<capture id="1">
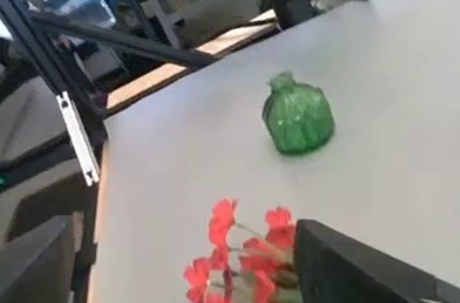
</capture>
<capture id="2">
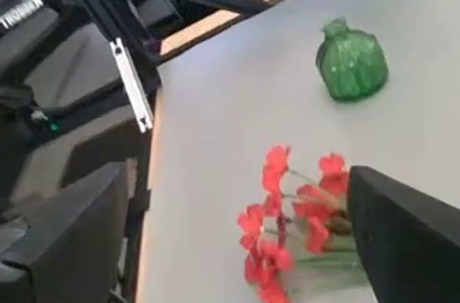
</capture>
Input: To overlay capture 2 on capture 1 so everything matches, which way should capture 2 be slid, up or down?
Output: down
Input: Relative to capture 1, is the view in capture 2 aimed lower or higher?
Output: lower
